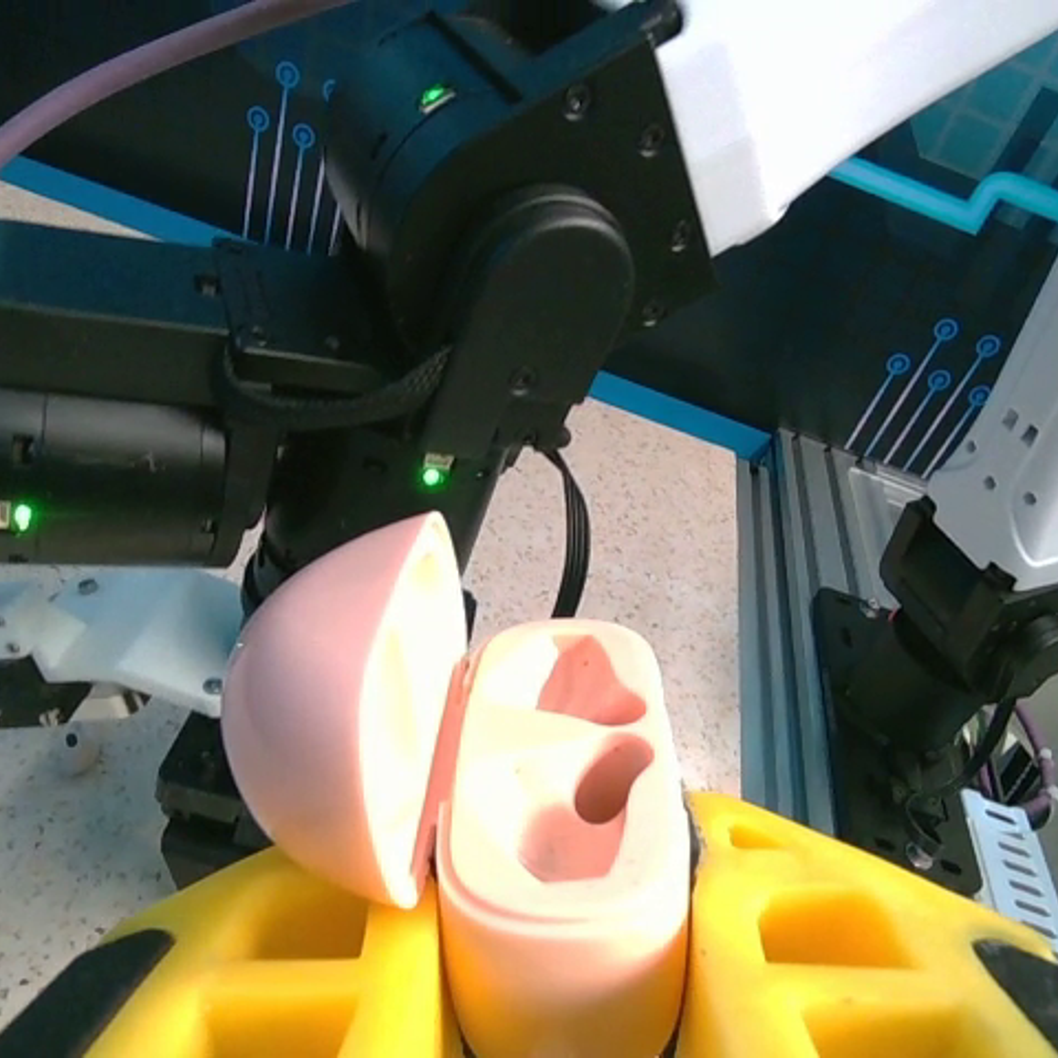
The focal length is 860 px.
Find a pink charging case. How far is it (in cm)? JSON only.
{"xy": [565, 882], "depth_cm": 6.4}
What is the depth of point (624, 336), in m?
0.186
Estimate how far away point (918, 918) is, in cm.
6.4
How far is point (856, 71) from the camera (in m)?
0.175
